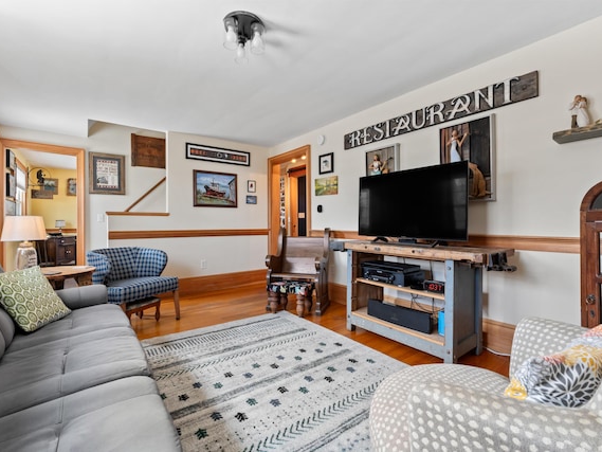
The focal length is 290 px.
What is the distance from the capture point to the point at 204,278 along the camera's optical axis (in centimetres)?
404

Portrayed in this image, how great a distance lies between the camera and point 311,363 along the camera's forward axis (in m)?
1.96

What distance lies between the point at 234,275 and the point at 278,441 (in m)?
3.21

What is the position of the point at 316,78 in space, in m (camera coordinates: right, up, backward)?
(0.13, 1.24, -2.42)

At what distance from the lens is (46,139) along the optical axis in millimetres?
3588

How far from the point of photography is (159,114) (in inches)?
125

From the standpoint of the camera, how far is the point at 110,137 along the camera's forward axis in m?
4.04

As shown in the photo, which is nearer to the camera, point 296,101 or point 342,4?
point 342,4

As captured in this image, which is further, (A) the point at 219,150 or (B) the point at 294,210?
(B) the point at 294,210

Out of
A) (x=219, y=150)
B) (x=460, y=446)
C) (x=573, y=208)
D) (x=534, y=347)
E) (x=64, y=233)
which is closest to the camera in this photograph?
(x=460, y=446)

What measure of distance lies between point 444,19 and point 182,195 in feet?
11.3

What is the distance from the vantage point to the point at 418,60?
2.17m

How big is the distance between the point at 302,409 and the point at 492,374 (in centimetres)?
90

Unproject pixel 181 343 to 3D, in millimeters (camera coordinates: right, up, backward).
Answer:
(-963, -941, -2256)

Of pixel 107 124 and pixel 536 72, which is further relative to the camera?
pixel 107 124

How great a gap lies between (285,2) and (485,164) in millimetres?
1811

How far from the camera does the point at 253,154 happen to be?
14.9 ft

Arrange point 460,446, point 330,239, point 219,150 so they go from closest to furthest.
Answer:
point 460,446 < point 330,239 < point 219,150

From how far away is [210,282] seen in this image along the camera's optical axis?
13.4ft

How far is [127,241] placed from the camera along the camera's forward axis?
3.54 metres

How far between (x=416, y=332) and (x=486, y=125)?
5.47ft

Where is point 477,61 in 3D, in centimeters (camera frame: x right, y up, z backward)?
(134, 125, -222)

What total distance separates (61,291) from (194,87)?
194 cm
